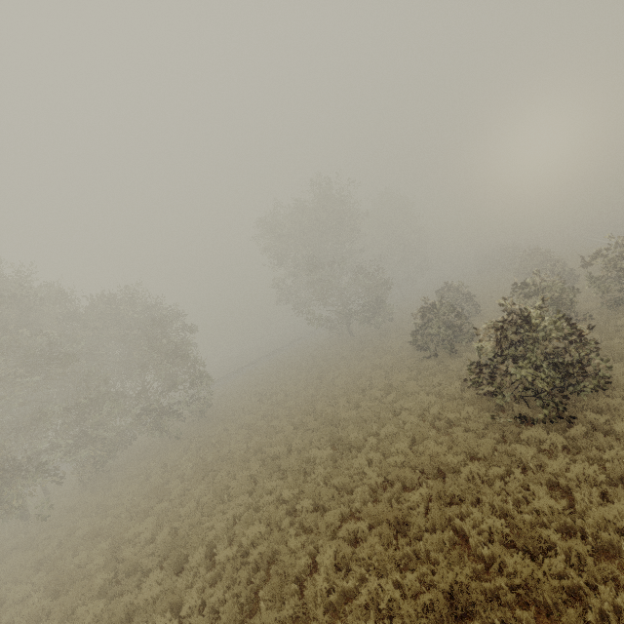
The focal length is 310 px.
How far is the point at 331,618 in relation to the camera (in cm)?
635

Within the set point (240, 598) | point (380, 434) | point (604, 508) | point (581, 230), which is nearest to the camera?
point (604, 508)

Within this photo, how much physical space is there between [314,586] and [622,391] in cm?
1024

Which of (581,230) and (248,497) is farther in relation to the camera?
(581,230)

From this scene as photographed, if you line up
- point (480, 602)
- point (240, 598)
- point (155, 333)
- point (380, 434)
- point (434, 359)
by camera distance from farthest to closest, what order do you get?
1. point (155, 333)
2. point (434, 359)
3. point (380, 434)
4. point (240, 598)
5. point (480, 602)

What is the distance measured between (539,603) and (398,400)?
29.9 feet

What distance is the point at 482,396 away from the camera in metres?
12.5

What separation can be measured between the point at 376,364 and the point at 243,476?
12282 mm

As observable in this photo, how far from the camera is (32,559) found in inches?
504

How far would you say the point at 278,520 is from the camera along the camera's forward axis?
9.62m

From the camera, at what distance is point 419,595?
5891 mm

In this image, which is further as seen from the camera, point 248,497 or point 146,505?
point 146,505

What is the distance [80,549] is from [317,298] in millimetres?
23764

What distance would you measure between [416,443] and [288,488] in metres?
4.77

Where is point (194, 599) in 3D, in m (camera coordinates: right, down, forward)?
(-2.92, 7.15, 7.77)

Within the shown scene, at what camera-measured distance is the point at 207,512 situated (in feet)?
38.7

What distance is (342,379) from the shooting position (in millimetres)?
21172

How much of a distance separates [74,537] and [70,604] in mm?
5167

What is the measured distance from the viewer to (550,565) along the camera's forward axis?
5664mm

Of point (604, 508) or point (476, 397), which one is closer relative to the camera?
point (604, 508)

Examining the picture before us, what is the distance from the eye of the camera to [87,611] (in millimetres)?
8492
